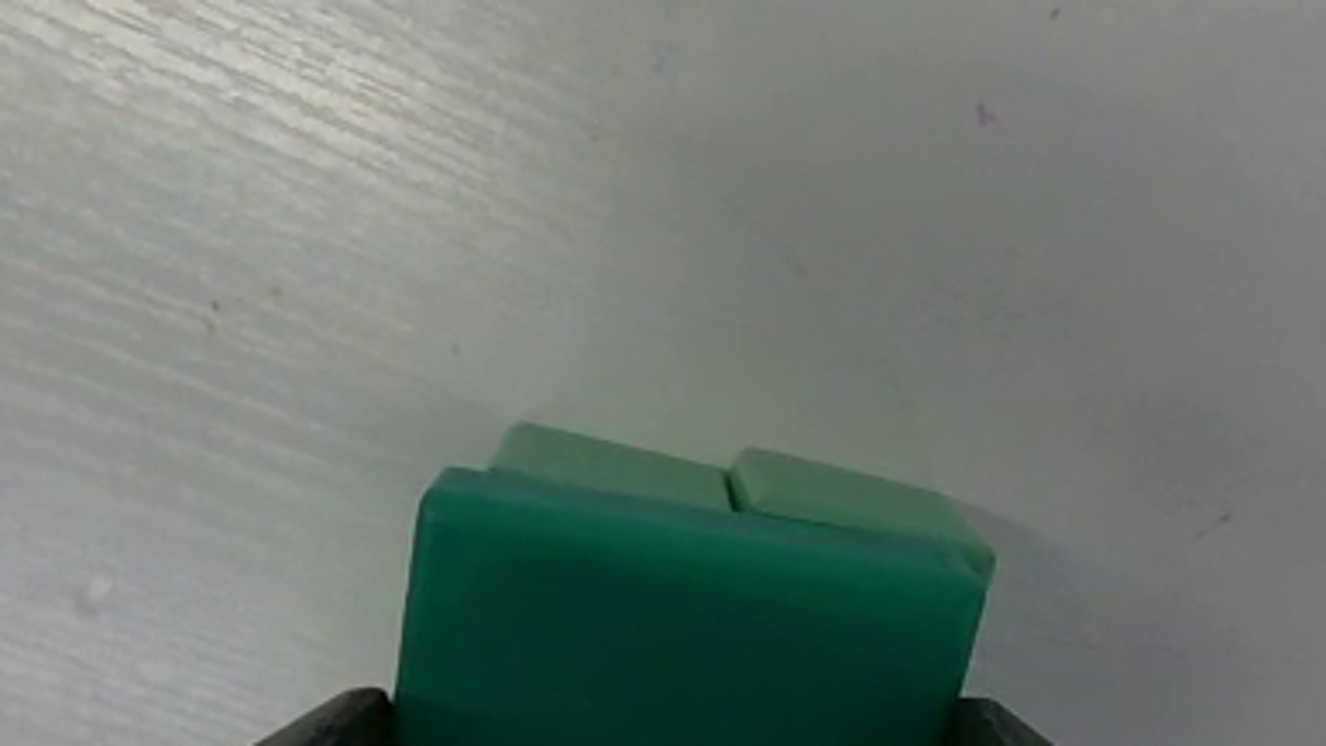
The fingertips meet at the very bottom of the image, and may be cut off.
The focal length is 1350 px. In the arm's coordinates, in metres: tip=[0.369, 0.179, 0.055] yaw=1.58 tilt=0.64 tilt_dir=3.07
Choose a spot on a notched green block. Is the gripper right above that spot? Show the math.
Notched green block: at (623, 641)
Where the gripper would land: (664, 727)
Offset right in the image ≈ -0.005 m
Offset up in the image ≈ 0.011 m
Image right, in the arm's axes = (cos(yaw), sin(yaw)) = (cos(1.58), sin(1.58)) = (-0.009, 1.000)
Image up, in the arm's axes = (-sin(yaw), cos(yaw)) = (-1.000, -0.009)
Move = offset right × image right + offset up × image up = -0.005 × (-0.009, 1.000) + 0.011 × (-1.000, -0.009) = (-0.011, -0.005) m
Target = tip + move = (0.369, 0.179) + (-0.011, -0.005) = (0.358, 0.174) m
Distance to move = √((-0.011)² + (-0.005)²) = 0.012 m
Lined up (within 0.02 m)? 0.012 < 0.02, so yes
